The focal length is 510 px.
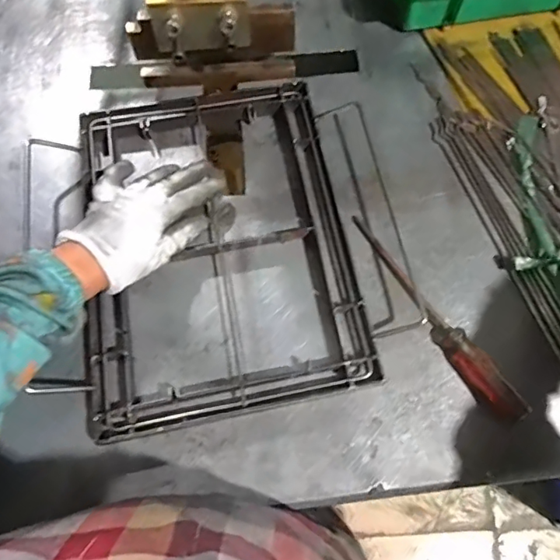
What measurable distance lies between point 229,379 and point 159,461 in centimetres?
8.5

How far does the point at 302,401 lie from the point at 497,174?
0.30m

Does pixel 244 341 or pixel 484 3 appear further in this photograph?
pixel 484 3

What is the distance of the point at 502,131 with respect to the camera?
1.731 feet

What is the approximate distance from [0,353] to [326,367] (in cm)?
24.9

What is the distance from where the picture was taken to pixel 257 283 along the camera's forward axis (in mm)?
486

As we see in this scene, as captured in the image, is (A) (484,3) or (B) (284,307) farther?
(A) (484,3)

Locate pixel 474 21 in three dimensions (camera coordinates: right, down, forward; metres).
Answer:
(0.228, -0.304, 0.577)

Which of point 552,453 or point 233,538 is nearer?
point 233,538

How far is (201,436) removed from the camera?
43.8cm

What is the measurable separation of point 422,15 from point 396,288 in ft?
1.07

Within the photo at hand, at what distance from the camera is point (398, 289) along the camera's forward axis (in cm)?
48.1

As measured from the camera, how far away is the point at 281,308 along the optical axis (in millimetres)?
479

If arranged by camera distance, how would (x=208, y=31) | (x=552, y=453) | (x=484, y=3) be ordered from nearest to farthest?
(x=552, y=453) → (x=208, y=31) → (x=484, y=3)

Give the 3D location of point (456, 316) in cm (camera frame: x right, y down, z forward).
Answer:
(16.4, 3.4, 47.2)

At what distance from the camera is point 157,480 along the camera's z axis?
43.2 centimetres

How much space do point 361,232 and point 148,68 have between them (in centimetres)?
30.5

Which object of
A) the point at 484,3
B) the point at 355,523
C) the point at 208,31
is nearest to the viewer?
the point at 208,31

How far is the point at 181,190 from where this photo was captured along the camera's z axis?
476mm

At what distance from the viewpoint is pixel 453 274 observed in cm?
48.6

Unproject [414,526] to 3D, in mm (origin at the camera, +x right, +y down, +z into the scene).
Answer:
(305, 554, 1183)

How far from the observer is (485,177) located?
514mm

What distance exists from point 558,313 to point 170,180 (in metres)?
0.38
